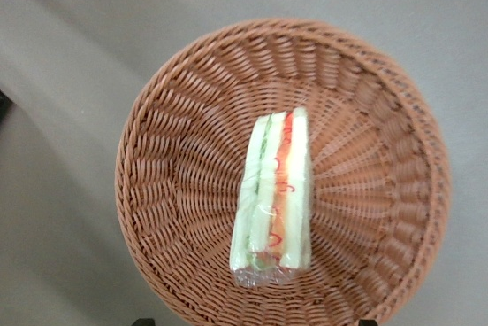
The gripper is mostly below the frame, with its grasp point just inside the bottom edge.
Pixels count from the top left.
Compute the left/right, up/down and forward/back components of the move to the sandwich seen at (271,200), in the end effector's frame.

Right 0.003 meters; up 0.048 meters; forward 0.092 meters.

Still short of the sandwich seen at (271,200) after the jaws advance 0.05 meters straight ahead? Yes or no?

Yes.

